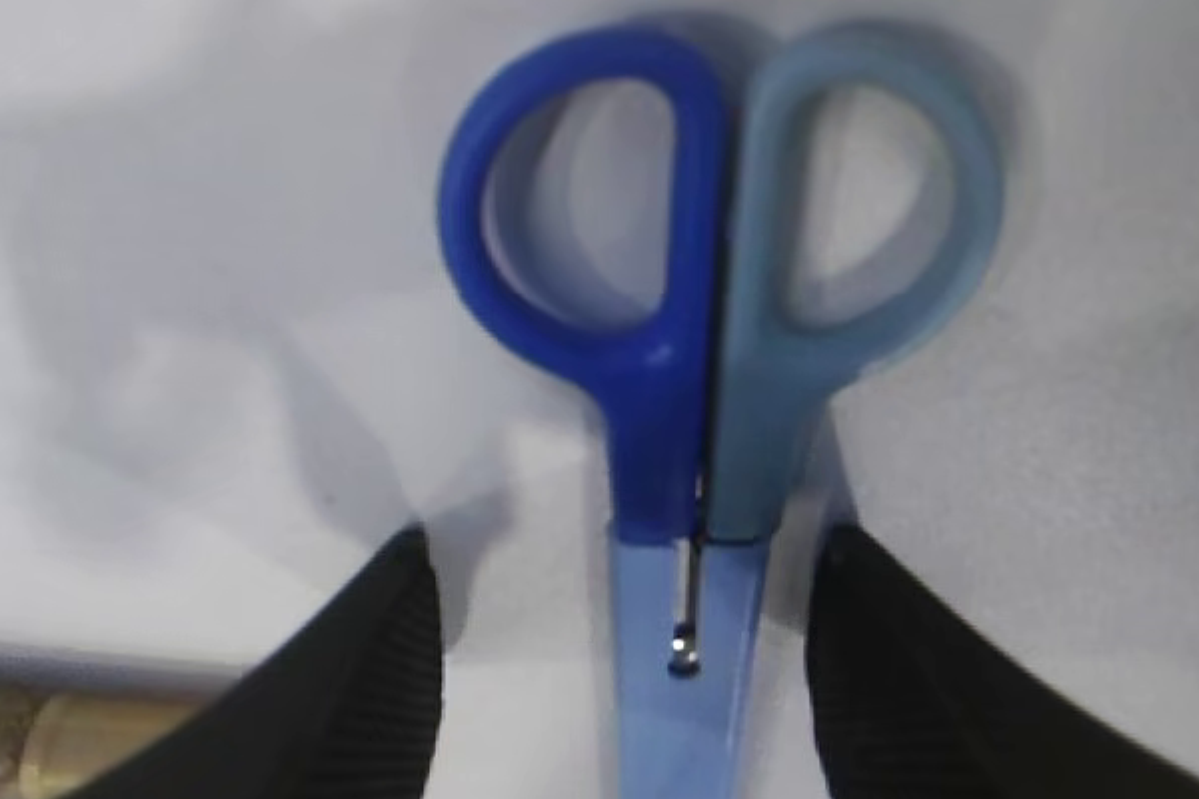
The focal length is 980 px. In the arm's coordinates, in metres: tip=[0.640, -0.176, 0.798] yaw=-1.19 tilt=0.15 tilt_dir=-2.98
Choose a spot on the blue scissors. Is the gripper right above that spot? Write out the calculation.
Blue scissors: pixel (710, 450)
Going straight down, the gripper lands at: (619, 557)
Gap right in the picture ≈ 0.009 m
Gap up in the picture ≈ 0.021 m
Picture right, in the arm's axes = (cos(yaw), sin(yaw)) = (cos(-1.19), sin(-1.19)) = (0.372, -0.928)
Picture up, in the arm's axes = (-sin(yaw), cos(yaw)) = (0.928, 0.372)
Move = gap right · picture right + gap up · picture up = 0.009 · (0.372, -0.928) + 0.021 · (0.928, 0.372) = (0.023, -0.001) m
Goal = tip + move = (0.640, -0.176) + (0.023, -0.001) = (0.663, -0.177) m
Length of the move = √(0.023² + (-0.001)²) = 0.023 m
Lined up (within 0.02 m)? 0.023 ≥ 0.02, so no
